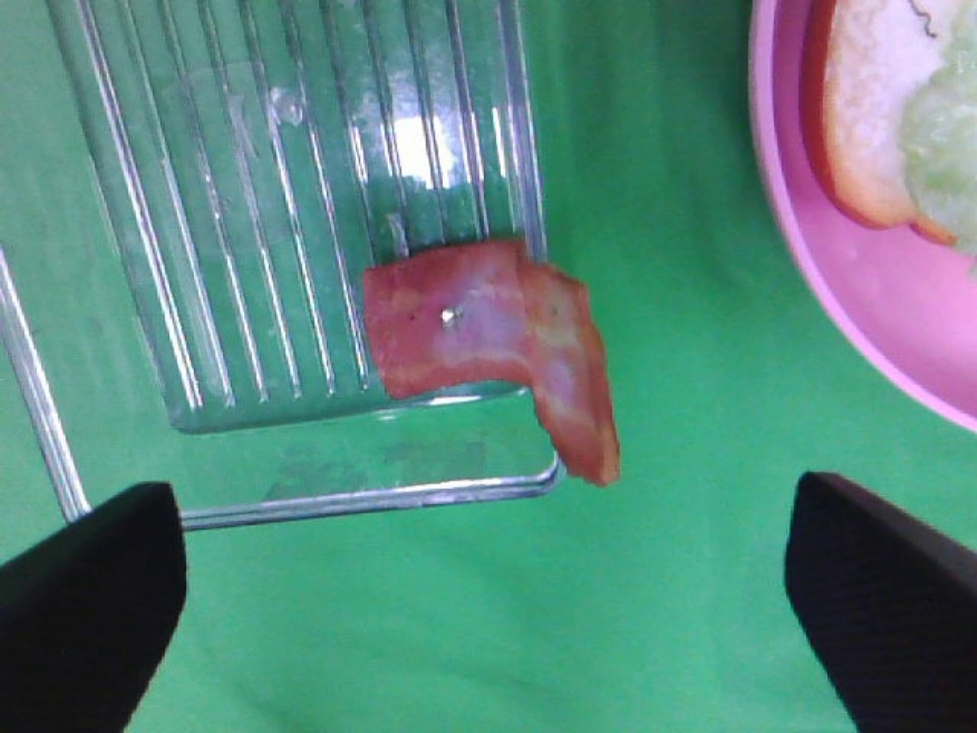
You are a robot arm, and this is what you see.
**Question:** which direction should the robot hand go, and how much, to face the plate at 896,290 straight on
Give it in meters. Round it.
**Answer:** 0.11 meters to the right; 0.01 meters up

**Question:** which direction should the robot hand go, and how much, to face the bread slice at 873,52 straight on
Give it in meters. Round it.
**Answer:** 0.09 meters to the right; 0.07 meters up

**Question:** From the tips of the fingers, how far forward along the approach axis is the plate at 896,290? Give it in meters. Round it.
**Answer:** 0.09 meters

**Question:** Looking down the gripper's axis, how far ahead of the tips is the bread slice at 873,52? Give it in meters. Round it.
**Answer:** 0.09 meters

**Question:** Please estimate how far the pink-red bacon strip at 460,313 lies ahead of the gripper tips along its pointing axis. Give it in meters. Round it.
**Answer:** 0.11 meters

